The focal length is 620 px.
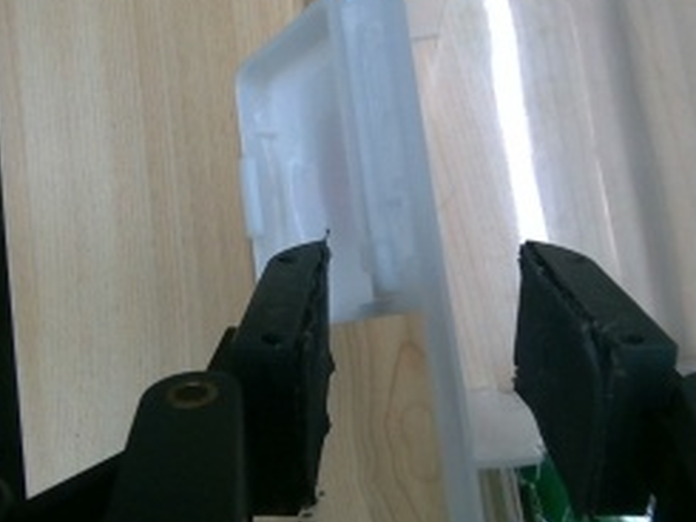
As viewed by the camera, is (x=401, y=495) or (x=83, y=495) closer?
(x=83, y=495)

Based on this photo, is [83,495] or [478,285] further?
[478,285]

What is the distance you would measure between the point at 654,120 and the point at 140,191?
17.4 centimetres

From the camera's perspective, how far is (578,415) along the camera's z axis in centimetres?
7.8

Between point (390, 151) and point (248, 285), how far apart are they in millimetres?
109

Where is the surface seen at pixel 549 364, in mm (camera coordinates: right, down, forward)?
(29, 15, 86)

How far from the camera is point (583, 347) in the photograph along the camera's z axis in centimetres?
7.6

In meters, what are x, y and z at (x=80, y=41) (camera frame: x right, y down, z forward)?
(-0.094, -0.077, 0.219)

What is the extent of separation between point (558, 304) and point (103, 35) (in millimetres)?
196

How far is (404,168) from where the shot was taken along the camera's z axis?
109mm

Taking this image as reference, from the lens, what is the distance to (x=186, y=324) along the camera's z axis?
0.207 metres

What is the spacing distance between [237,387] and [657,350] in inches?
1.96

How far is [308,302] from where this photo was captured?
91 millimetres

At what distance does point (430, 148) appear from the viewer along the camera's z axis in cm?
20.7

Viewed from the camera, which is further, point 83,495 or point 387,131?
point 387,131

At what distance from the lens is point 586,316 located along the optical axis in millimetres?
79

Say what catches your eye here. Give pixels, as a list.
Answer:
- clear plastic bin (626, 95)

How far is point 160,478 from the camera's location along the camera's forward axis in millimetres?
61
